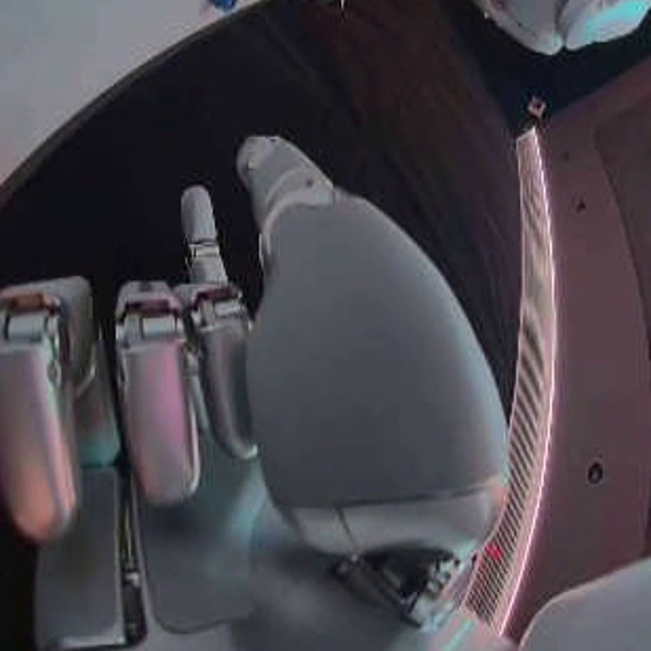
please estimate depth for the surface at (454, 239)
112.5 cm, roughly.
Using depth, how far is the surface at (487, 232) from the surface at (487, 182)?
~30.6 cm
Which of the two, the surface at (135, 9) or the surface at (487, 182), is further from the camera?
My answer is the surface at (487, 182).
